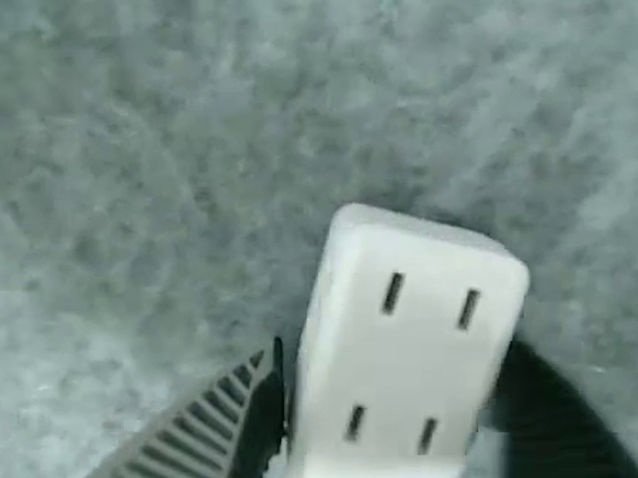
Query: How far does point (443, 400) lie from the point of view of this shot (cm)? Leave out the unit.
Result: 10.0
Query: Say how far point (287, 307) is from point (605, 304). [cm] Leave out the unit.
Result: 5.9
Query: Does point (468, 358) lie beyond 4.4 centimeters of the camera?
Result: yep
